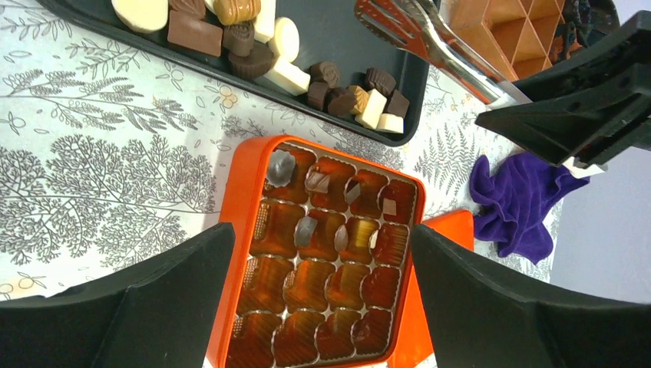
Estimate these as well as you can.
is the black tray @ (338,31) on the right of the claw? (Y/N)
Y
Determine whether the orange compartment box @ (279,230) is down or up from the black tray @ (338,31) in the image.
down
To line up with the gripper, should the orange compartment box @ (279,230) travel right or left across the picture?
right
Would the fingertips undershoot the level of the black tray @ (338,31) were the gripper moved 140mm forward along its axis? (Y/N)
Y
